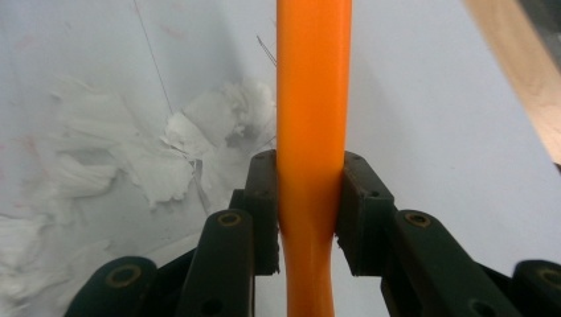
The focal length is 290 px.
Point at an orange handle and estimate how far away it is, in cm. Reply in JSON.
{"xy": [314, 21], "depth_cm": 8.0}
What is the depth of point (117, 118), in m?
0.204
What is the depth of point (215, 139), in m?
0.205
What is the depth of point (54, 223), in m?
0.181
